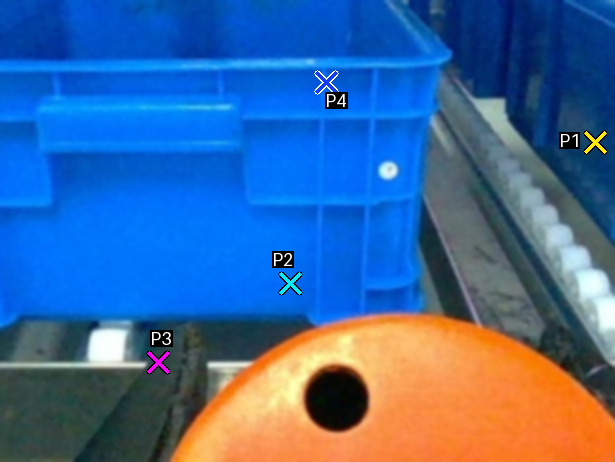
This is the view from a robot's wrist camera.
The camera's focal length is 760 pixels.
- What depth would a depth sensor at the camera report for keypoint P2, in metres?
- ~0.438m
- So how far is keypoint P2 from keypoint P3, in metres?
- ~0.345m
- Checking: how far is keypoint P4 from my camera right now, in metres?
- ~0.376m
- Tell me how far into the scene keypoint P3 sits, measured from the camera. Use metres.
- ~0.093m
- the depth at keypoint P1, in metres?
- ~0.591m
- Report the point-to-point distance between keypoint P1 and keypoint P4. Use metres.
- ~0.301m
